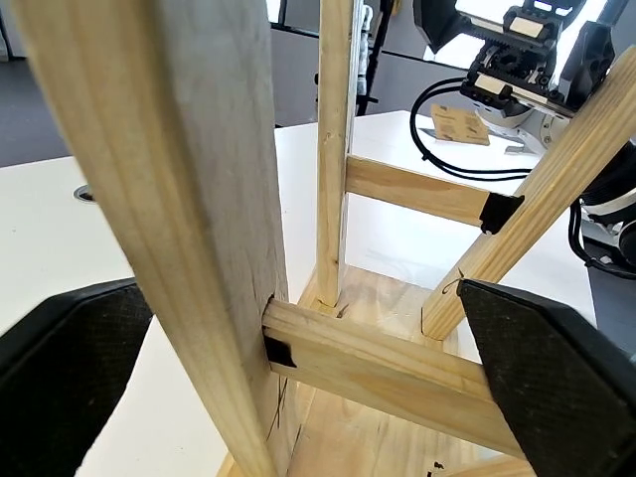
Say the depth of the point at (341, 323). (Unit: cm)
9.1 centimetres
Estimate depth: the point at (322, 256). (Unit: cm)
27.2 centimetres
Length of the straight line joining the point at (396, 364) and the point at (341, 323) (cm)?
1.9 centimetres
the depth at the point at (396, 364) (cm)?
8.5 centimetres
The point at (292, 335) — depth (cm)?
8.8 centimetres
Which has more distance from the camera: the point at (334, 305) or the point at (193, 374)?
the point at (334, 305)
